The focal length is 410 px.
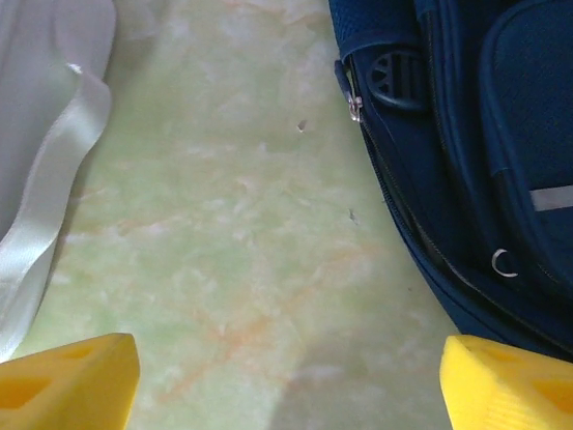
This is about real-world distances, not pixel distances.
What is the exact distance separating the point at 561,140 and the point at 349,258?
0.385ft

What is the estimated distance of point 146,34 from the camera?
0.837ft

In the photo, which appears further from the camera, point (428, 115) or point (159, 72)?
point (159, 72)

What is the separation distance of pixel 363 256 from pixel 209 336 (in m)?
0.098

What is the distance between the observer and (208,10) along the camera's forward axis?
0.256m

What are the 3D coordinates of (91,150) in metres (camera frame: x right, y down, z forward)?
(-0.119, -0.039, 0.246)

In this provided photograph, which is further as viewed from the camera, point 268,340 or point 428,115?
point 268,340

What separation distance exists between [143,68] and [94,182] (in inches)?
3.05

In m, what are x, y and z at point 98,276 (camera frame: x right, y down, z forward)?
(-0.109, 0.036, 0.237)

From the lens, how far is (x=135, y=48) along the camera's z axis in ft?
0.834

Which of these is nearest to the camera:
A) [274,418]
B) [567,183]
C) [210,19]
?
[567,183]

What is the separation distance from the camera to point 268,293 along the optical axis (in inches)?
9.14

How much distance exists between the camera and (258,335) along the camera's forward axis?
0.753ft

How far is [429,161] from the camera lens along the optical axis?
0.199 meters

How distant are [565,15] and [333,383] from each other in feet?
0.718

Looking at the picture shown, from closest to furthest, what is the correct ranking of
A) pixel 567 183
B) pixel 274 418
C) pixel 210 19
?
1. pixel 567 183
2. pixel 274 418
3. pixel 210 19

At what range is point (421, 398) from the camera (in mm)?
222

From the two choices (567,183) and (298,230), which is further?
(298,230)

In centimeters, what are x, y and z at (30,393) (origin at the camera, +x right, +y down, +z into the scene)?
(-4.4, 3.1, 7.1)

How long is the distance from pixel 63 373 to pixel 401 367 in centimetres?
19.2

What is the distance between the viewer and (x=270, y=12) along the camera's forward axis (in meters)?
0.254

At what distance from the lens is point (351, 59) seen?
0.710 feet

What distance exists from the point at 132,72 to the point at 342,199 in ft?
0.504
